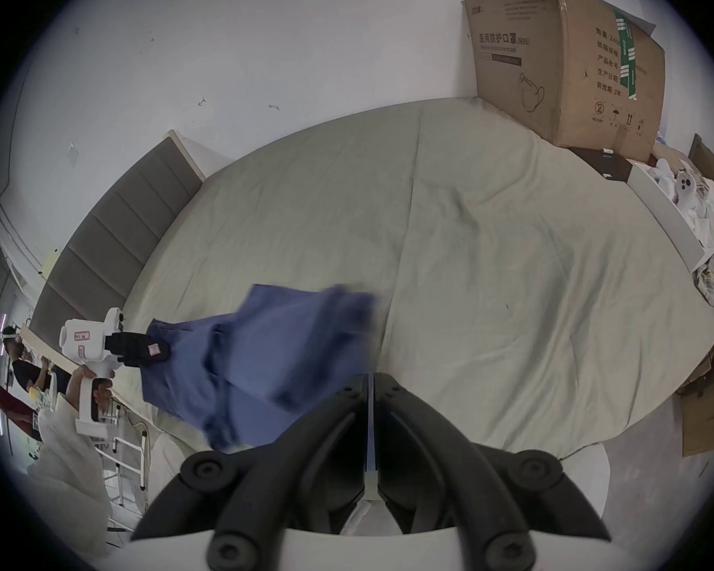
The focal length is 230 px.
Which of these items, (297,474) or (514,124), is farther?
(514,124)

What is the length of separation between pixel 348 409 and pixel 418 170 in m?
0.455

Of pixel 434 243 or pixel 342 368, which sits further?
pixel 434 243

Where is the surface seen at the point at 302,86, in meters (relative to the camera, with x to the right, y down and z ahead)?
(-0.251, -0.869, 0.740)

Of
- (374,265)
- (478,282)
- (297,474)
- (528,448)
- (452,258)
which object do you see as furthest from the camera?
(374,265)

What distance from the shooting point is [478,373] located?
0.198 meters

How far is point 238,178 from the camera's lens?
2.445ft

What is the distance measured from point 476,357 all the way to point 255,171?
86.4 centimetres

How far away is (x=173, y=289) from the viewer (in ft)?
1.518

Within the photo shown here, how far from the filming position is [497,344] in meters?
0.206

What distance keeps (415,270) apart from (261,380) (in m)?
0.230

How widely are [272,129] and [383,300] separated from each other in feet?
3.578

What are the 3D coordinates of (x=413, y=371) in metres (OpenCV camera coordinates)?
(0.057, 0.088, 0.220)

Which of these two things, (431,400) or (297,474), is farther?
(431,400)

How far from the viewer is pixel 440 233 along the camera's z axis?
0.307 meters

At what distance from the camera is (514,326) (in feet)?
0.686

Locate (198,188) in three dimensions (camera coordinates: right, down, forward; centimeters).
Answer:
(-88.8, -53.0, 101.0)

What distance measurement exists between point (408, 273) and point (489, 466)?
255 millimetres

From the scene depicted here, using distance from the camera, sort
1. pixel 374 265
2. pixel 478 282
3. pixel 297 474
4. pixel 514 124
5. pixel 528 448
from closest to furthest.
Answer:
pixel 297 474
pixel 528 448
pixel 478 282
pixel 374 265
pixel 514 124

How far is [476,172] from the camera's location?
36.7cm

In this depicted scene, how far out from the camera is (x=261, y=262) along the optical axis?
39.1 cm

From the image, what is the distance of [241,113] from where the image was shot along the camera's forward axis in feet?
2.674

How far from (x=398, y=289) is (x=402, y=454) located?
0.222 metres
